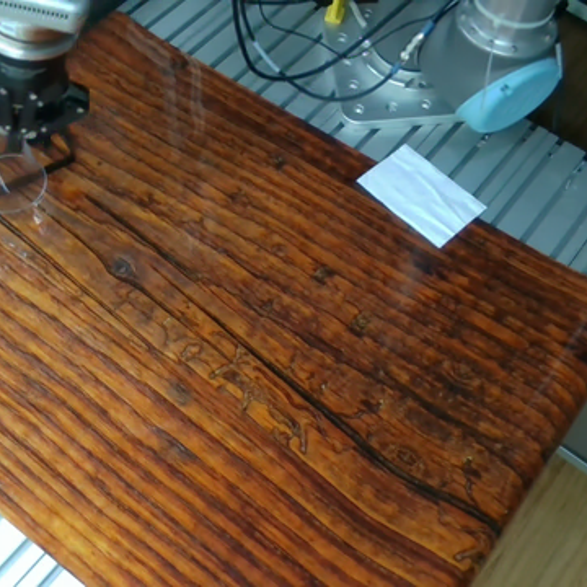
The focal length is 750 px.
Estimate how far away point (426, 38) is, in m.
0.901
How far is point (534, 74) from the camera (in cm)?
82.9
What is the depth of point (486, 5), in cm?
79.5
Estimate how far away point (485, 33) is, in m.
0.816
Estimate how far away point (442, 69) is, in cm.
89.1
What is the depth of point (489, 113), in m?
0.860
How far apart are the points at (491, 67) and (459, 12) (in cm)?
7.4
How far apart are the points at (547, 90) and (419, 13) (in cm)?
17.6
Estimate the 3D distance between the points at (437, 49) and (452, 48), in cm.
3.0
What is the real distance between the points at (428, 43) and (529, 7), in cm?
14.9
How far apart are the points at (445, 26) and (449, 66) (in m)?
0.047
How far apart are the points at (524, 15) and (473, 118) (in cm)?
13.0
